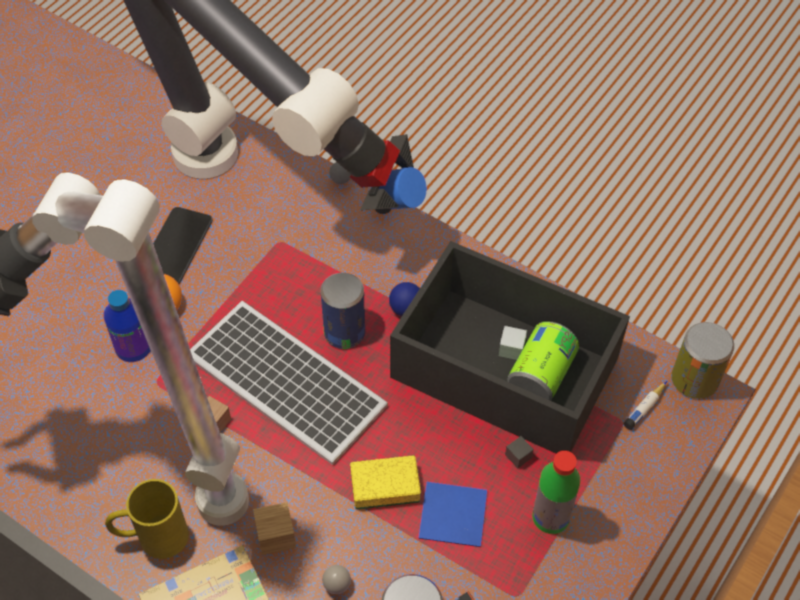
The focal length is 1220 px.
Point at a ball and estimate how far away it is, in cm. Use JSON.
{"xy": [402, 297], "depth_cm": 191.8}
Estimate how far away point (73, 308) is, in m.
1.967
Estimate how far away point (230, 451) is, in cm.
165.7
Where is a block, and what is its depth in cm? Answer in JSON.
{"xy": [274, 528], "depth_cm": 169.8}
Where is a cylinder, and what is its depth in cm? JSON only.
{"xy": [406, 187], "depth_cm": 185.6}
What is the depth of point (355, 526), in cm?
175.3
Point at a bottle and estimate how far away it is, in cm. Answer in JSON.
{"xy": [556, 494], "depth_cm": 164.7}
